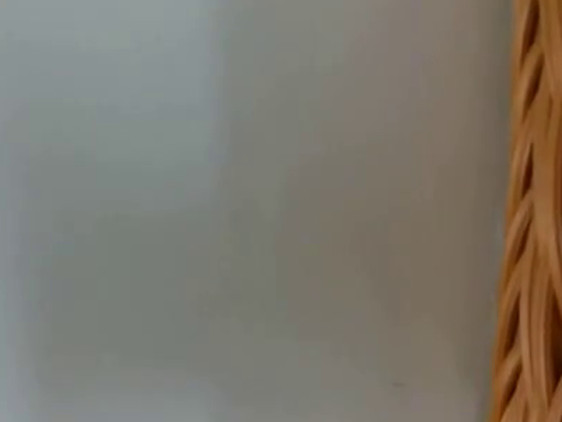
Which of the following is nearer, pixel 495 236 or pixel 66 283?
pixel 66 283

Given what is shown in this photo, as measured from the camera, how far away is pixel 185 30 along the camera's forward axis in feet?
0.420

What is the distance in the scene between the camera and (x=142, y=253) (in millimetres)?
128

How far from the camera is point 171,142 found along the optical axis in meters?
0.129

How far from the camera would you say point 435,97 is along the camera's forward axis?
0.140 m

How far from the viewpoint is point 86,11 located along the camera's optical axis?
0.405 feet

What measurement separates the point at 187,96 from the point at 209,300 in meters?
0.031

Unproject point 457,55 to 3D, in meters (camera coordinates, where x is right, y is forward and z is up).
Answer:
(0.028, 0.141, 0.025)

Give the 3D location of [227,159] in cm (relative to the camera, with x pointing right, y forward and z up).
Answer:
(-0.8, 13.2, 0.8)

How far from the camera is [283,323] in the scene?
0.136m

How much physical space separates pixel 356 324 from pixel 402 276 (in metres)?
0.011

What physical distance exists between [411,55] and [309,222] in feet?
0.101

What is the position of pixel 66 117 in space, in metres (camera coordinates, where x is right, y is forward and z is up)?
(-0.031, 0.123, 0.013)

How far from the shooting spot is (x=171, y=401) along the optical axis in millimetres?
132

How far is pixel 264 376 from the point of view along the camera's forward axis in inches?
5.36

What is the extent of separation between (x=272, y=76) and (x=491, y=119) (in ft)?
0.123

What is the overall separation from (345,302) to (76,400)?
4.5 cm

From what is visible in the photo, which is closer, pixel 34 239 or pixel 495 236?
pixel 34 239

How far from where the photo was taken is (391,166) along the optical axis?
0.458 ft
